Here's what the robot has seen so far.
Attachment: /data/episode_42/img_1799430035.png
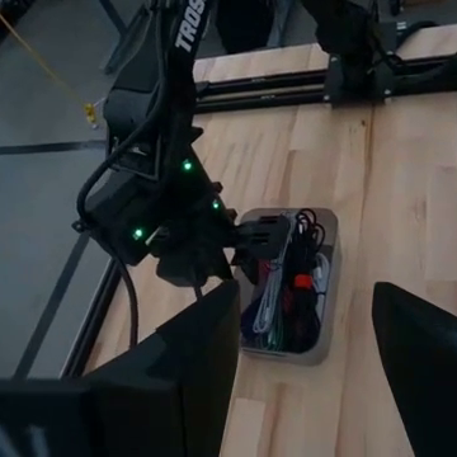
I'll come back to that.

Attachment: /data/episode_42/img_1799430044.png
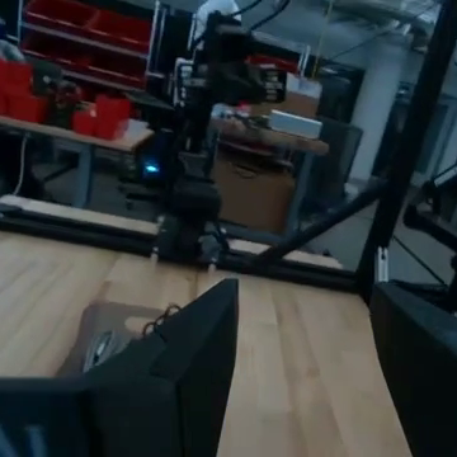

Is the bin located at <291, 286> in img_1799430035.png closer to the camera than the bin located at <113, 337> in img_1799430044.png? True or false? false
